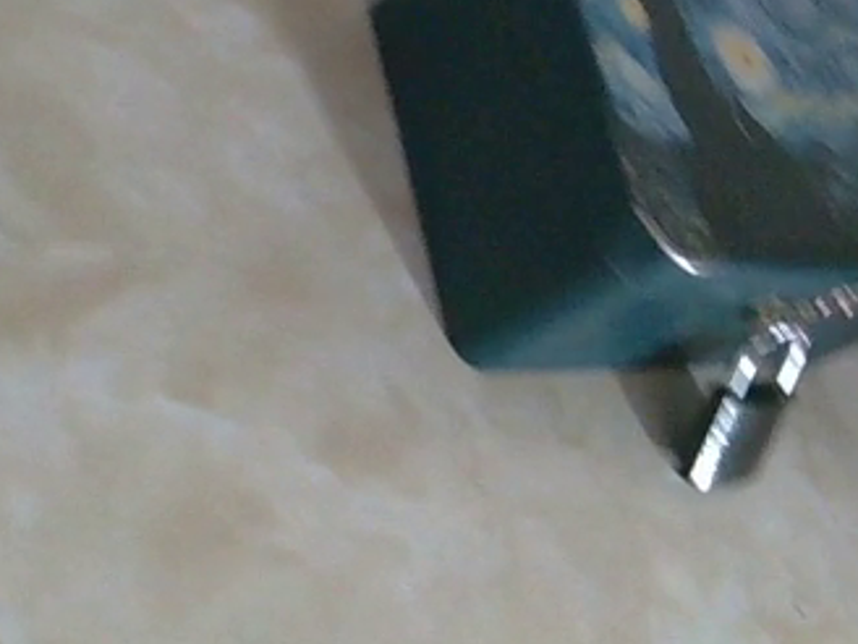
1. Give the straight-line distance between the padlock at pixel (741,391) and the tool tip.
211mm
